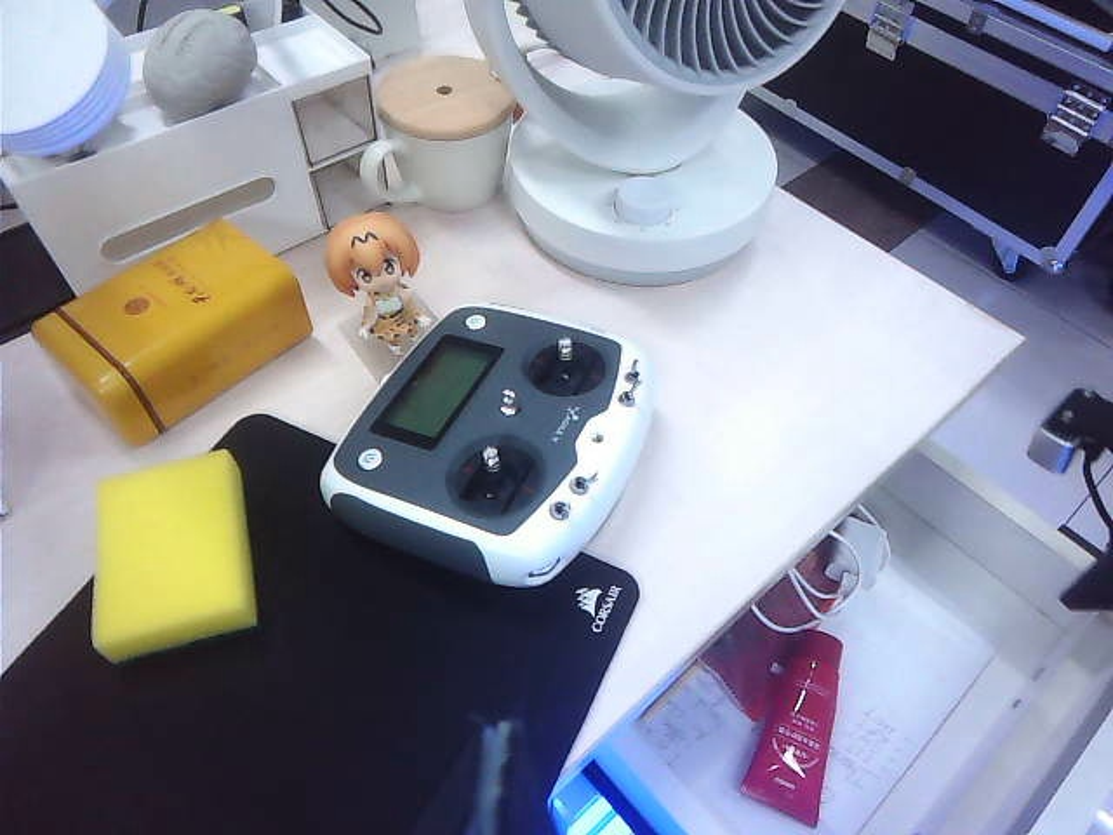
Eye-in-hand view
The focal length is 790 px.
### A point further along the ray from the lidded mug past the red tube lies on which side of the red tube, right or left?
right

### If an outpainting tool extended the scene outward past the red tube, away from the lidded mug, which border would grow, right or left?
right

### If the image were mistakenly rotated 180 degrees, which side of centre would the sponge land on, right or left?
right

